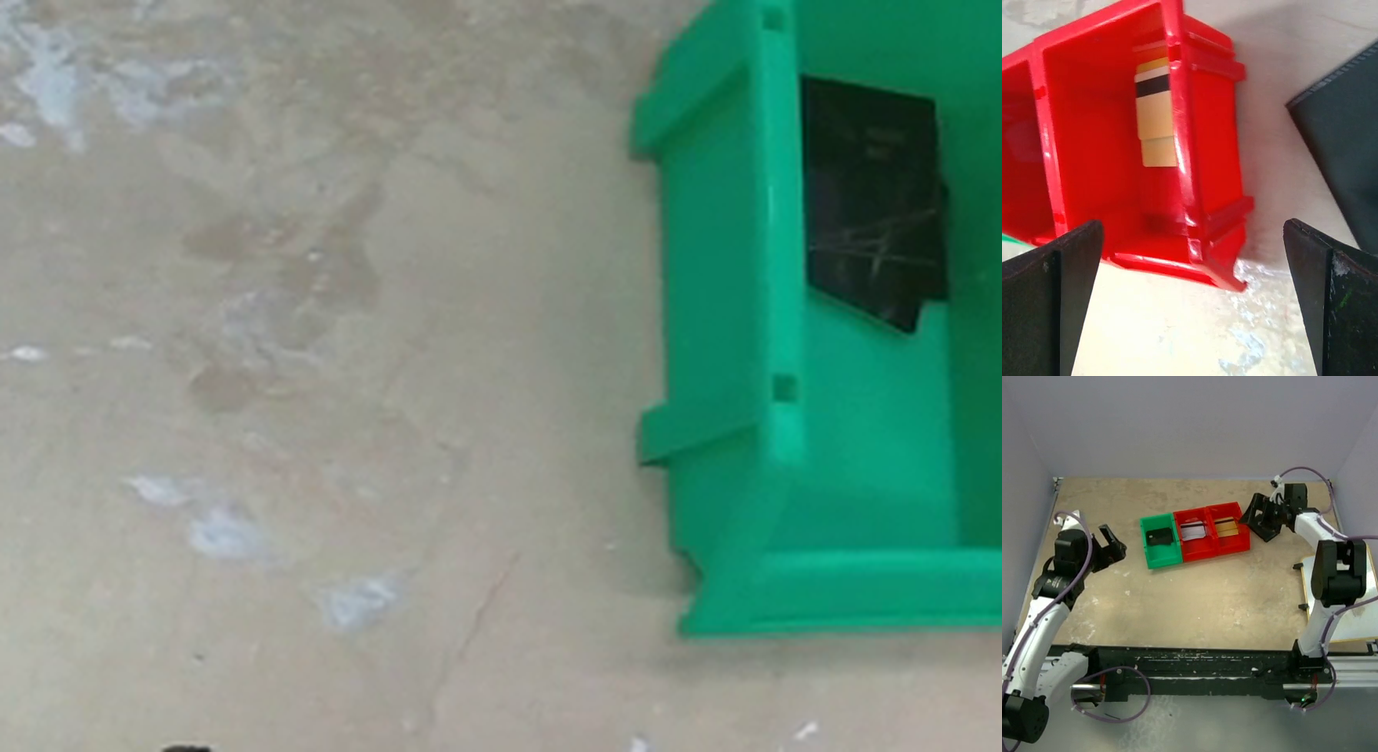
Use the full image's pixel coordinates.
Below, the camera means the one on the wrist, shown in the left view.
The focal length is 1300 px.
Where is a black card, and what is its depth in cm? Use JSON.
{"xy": [874, 214], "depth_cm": 39.4}
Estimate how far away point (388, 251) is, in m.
0.342
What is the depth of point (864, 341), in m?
0.401
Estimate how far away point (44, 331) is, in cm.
30.4
